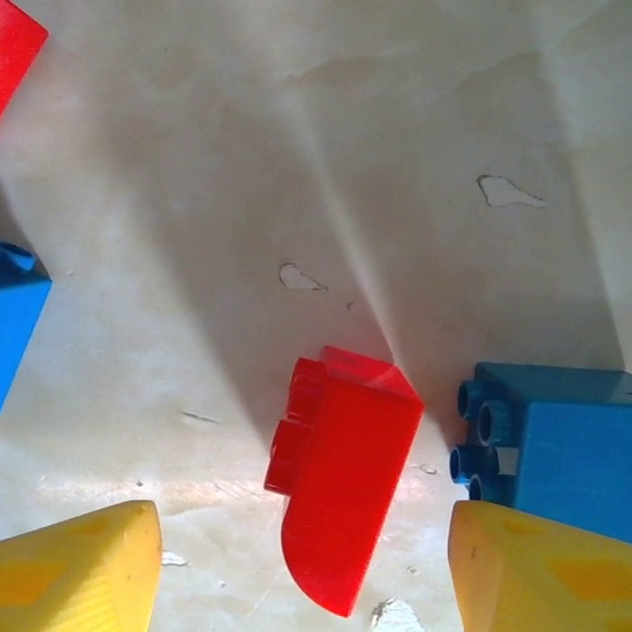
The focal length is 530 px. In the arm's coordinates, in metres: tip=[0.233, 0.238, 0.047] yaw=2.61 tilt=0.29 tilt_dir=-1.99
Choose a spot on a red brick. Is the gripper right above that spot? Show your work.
Red brick: pixel (343, 471)
Going straight down, the gripper lands at: (307, 502)
Gap right in the picture ≈ 0.007 m
Gap up in the picture ≈ 0.006 m
Picture right, in the arm's axes = (cos(yaw), sin(yaw)) = (cos(2.61), sin(2.61)) = (-0.862, 0.507)
Picture up, in the arm's axes = (-sin(yaw), cos(yaw)) = (-0.507, -0.862)
Move = gap right · picture right + gap up · picture up = 0.007 · (-0.862, 0.507) + 0.006 · (-0.507, -0.862) = (-0.009, -0.002) m
New position = tip + move = (0.233, 0.238) + (-0.009, -0.002) = (0.224, 0.236) m
Distance to move = √((-0.009)² + (-0.002)²) = 0.009 m
Lined up (within 0.02 m)? 0.009 < 0.02, so yes
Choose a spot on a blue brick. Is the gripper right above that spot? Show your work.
Blue brick: pixel (599, 451)
Going straight down, the gripper lands at: (307, 502)
Gap right in the picture ≈ 0.056 m
Gap up in the picture ≈ 0.010 m
Picture right, in the arm's axes = (cos(yaw), sin(yaw)) = (cos(2.61), sin(2.61)) = (-0.862, 0.507)
Picture up, in the arm's axes = (-sin(yaw), cos(yaw)) = (-0.507, -0.862)
Move = gap right · picture right + gap up · picture up = 0.056 · (-0.862, 0.507) + 0.010 · (-0.507, -0.862) = (-0.053, 0.020) m
New position = tip + move = (0.233, 0.238) + (-0.053, 0.020) = (0.180, 0.258) m
Distance to move = √((-0.053)² + 0.020²) = 0.057 m
Lined up (within 0.02 m)? 0.057 ≥ 0.02, so no
